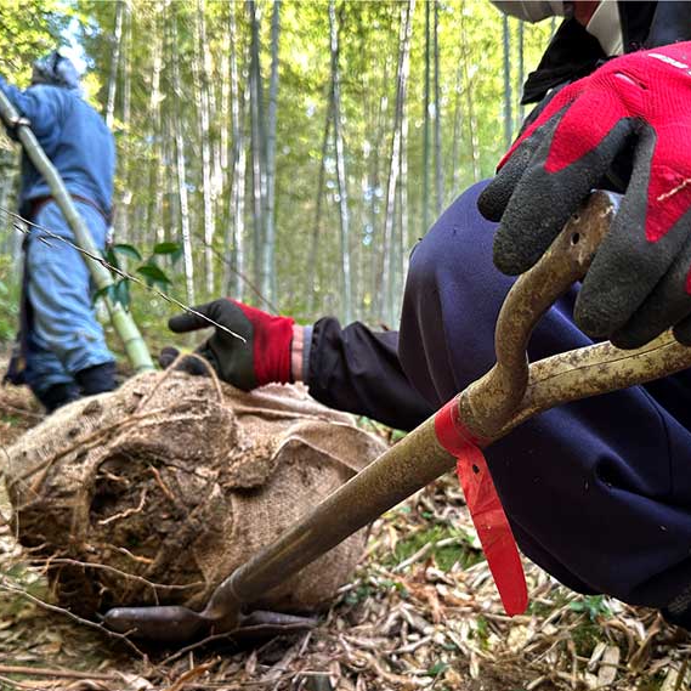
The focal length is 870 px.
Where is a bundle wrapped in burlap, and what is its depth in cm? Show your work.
Pixel: (180, 491)
Edge pixels: (16, 509), (384, 447)
Span in the image = sqrt((384 - 16)^2 + (509 - 447)^2) = 373 px
Real span ≈ 38.5 cm
Depth = focal length * real span / span in the image = 870 * 38.5 / 373 = 89.8 cm
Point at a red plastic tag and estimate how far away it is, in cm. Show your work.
Pixel: (485, 508)
Edge pixels: (446, 403), (521, 612)
Span in the image = sqrt((521 - 446)^2 + (612 - 403)^2) = 222 px
Real span ≈ 14.9 cm
Depth = focal length * real span / span in the image = 870 * 14.9 / 222 = 58.4 cm
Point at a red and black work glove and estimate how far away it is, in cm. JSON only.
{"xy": [675, 181], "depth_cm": 42.1}
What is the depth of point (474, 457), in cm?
56.9
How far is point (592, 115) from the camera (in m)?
0.441
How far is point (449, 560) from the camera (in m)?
1.116
